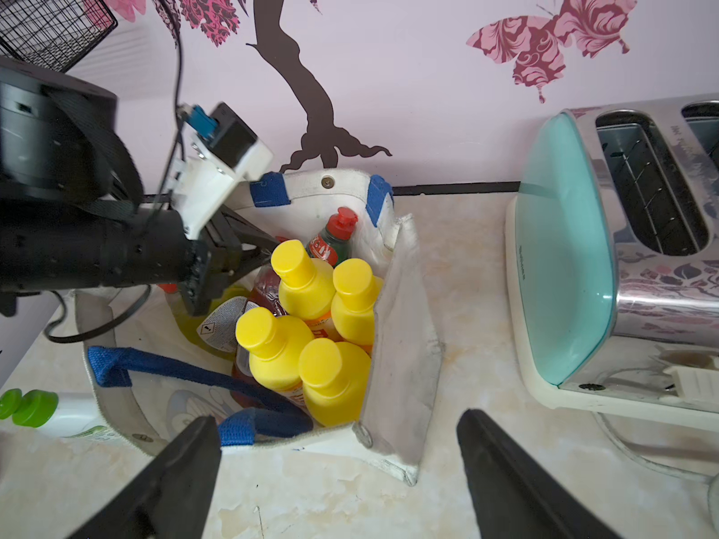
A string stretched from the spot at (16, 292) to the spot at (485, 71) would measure 0.546 metres.
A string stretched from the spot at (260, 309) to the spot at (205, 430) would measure 0.128 metres.
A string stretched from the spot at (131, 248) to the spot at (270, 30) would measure 0.374 metres.
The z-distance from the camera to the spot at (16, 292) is 0.185 metres.
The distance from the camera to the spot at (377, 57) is 0.433 metres.
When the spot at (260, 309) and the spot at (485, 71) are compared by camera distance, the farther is the spot at (485, 71).
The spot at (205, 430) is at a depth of 0.087 metres.
